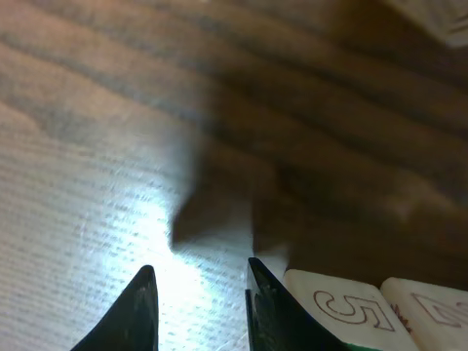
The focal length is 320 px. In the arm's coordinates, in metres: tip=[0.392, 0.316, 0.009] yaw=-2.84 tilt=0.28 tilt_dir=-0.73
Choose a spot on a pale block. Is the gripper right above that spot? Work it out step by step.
Pale block: pixel (344, 302)
Where the gripper would land: (199, 265)
Gap right in the image ≈ 0.045 m
Gap up in the image ≈ -0.001 m
Image right, in the arm's axes = (cos(yaw), sin(yaw)) = (cos(-2.84), sin(-2.84)) = (-0.955, -0.297)
Image up, in the arm's axes = (-sin(yaw), cos(yaw)) = (0.297, -0.955)
Move = gap right · image right + gap up · image up = 0.045 · (-0.955, -0.297) + (-0.001) · (0.297, -0.955) = (-0.043, -0.012) m
Target = tip + move = (0.392, 0.316) + (-0.043, -0.012) = (0.349, 0.304) m
Length of the move = √((-0.043)² + (-0.012)²) = 0.045 m
Lined up (within 0.02 m)? 0.045 ≥ 0.02, so no
